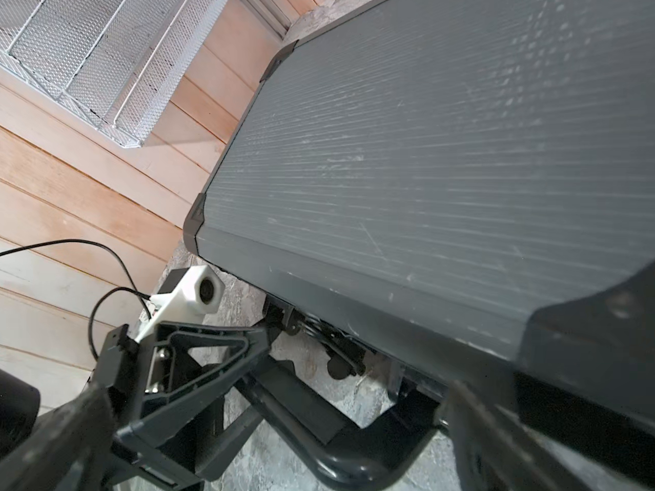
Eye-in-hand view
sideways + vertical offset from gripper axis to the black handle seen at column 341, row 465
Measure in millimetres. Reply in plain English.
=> The in-plane displacement from the gripper axis to the black handle seen at column 341, row 465 amounts to 24 mm right and 61 mm down.
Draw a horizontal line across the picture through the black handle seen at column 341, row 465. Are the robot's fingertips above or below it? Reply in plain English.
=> In the picture, the robot's fingertips are above the black handle seen at column 341, row 465.
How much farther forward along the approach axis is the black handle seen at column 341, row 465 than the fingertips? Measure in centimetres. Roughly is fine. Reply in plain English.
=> For the fingertips to be even with the black handle seen at column 341, row 465, the arm must advance 2 cm.
